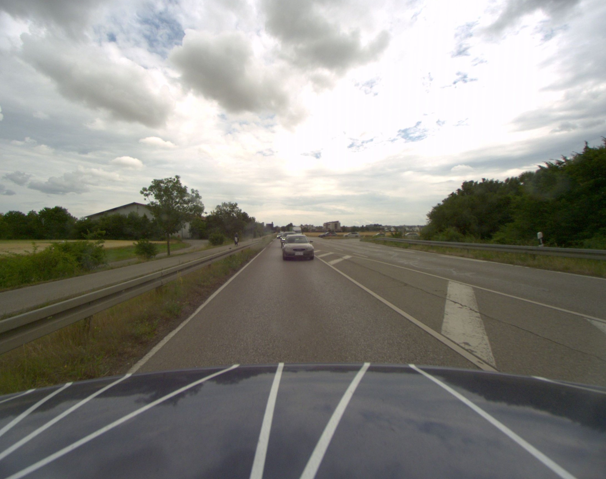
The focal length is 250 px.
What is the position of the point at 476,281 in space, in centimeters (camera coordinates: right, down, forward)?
(533, 129, 847)

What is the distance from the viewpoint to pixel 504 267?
11031mm

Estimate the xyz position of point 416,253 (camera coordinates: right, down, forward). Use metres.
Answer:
(7.67, 0.92, 18.25)

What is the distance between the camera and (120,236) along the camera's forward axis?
53.3 m

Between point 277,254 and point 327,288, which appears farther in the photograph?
point 277,254

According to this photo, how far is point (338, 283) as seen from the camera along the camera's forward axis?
8.29 m

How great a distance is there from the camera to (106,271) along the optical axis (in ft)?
38.4

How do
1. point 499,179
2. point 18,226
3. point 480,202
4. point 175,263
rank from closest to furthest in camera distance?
1. point 175,263
2. point 480,202
3. point 499,179
4. point 18,226

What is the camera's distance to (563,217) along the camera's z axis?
51.9ft

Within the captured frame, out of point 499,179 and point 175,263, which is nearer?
point 175,263

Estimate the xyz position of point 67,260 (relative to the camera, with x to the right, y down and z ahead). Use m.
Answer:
(-9.83, 0.88, 9.73)

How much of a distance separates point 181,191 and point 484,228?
29.8m

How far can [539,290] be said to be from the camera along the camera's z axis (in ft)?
23.4

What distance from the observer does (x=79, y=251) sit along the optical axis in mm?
11484

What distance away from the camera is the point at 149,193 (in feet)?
61.8

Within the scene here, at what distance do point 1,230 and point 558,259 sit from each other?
89690mm

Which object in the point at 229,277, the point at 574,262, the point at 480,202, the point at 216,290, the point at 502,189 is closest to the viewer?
the point at 216,290

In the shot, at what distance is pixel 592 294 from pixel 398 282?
166 inches

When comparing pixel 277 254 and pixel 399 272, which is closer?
pixel 399 272

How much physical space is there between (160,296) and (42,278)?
8418 mm

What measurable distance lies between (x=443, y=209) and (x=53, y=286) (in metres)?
32.3

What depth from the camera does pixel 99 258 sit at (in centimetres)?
1216

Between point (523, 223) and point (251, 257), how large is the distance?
58.0ft
